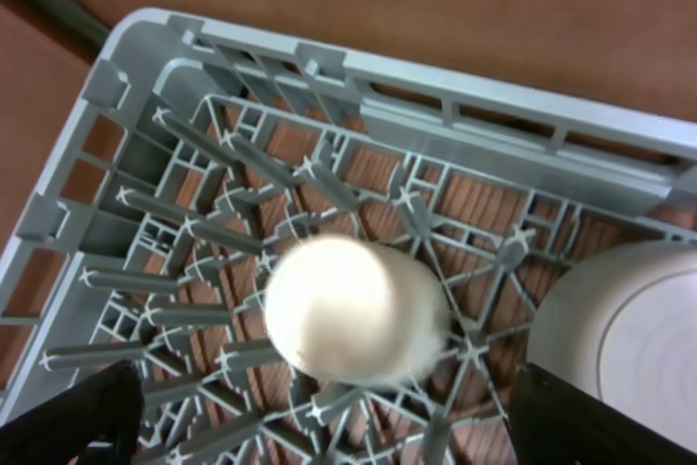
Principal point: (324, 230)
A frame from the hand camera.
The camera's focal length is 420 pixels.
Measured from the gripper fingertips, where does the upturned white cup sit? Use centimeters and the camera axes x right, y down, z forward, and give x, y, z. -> (1.2, -0.2, 6.8)
